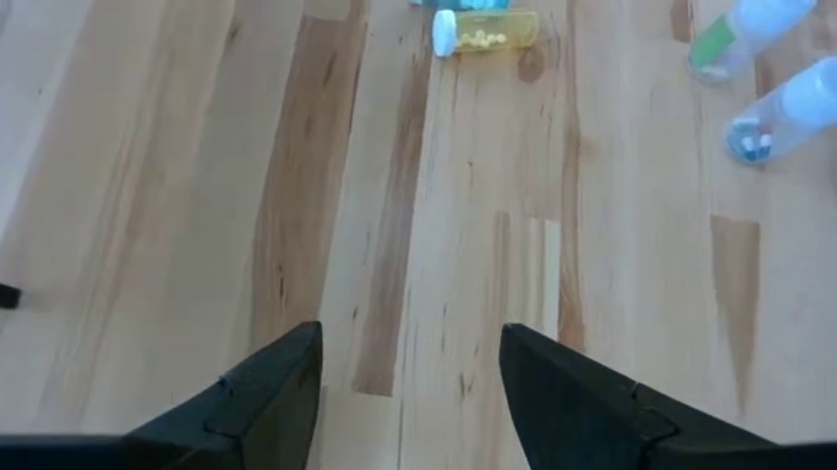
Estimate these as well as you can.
Operator: If the yellow bottle at (469,31) were moved to the other side of the white-capped bottle at (787,117), which way would it travel in the picture, right or left?
Robot: Right
Operator: If the gripper ignored the item closer to the image's bottom edge, which of the white-capped bottle at (787,117) or the yellow bottle at (469,31) would it pick?
Robot: The yellow bottle
Operator: To put a marker next to the yellow bottle at (469,31) on the side nearest the white-capped bottle at (787,117), should it go on the left or right of the yellow bottle at (469,31) in the photo?
Robot: Right
